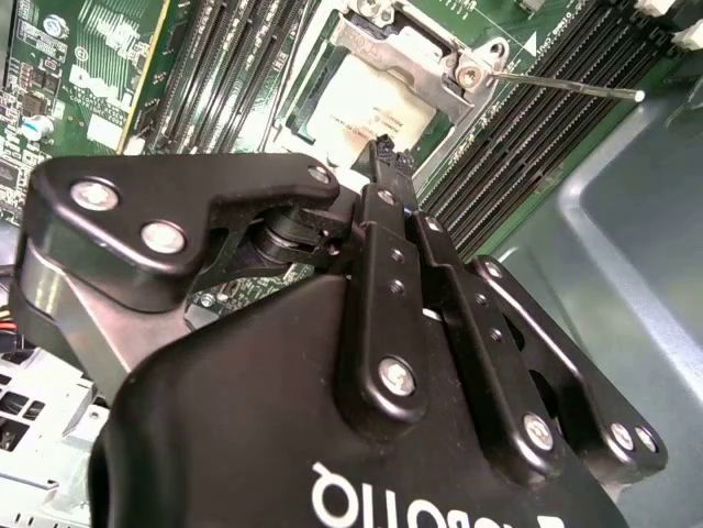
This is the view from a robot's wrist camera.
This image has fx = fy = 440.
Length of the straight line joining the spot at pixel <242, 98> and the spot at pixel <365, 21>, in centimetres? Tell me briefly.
Roughly 5.7 centimeters.
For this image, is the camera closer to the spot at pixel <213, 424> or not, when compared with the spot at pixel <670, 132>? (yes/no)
Yes.
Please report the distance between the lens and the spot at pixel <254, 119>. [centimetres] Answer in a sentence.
That's 18.2 centimeters.
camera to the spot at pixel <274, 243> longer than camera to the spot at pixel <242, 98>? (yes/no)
No.
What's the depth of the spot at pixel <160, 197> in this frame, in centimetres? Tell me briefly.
About 8.0 centimeters.
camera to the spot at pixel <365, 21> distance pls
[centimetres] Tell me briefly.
Close to 15.8 centimeters.
